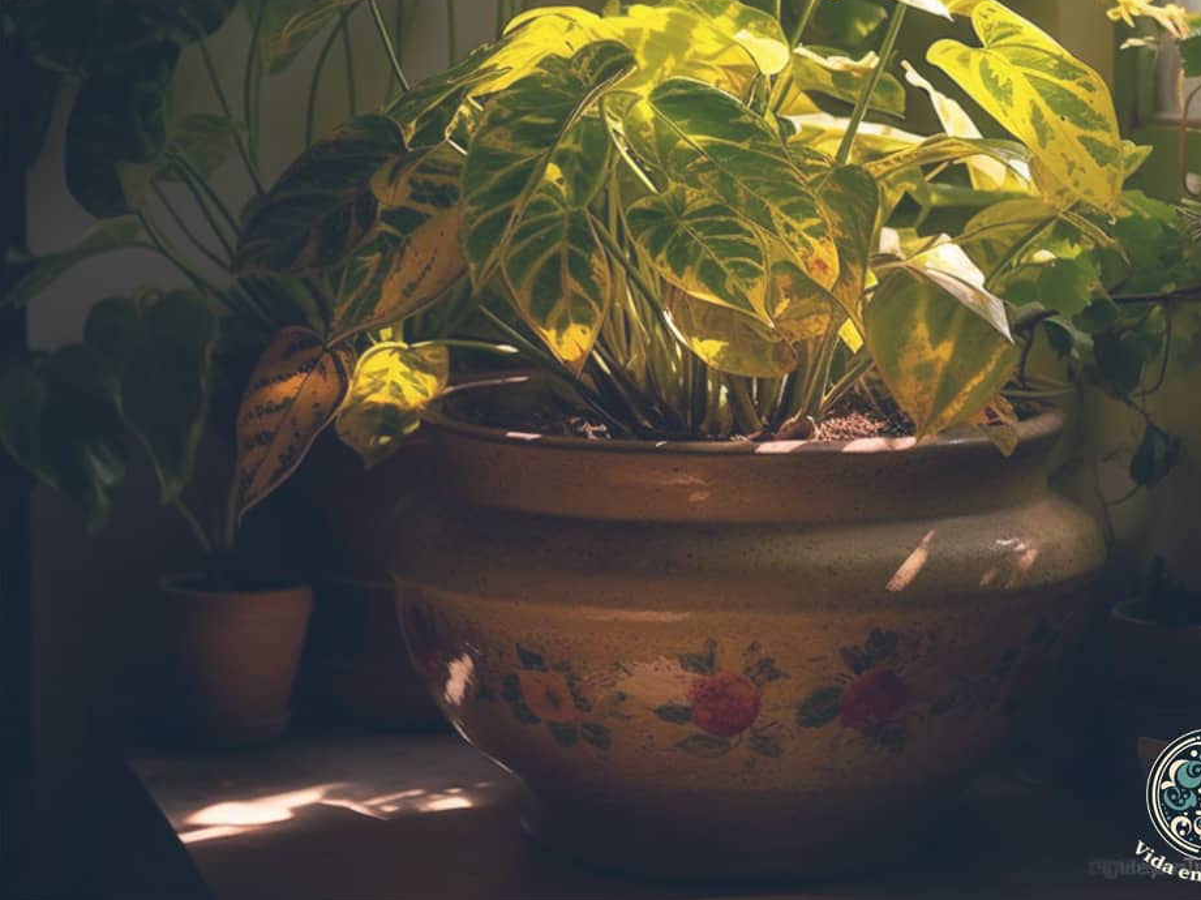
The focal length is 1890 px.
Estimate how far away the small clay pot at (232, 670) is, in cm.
154.6
